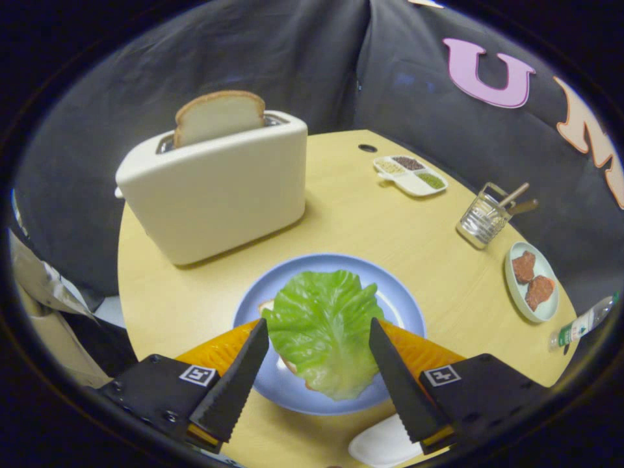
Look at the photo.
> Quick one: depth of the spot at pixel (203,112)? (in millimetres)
~145 mm.
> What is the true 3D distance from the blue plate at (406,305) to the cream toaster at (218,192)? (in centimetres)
~25.7 cm.
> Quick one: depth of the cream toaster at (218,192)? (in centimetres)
~20.6 cm.
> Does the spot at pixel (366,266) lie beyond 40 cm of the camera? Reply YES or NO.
NO.
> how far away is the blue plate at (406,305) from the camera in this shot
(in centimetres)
~22.0 cm.
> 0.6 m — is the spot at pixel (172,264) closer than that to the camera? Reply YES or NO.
YES.
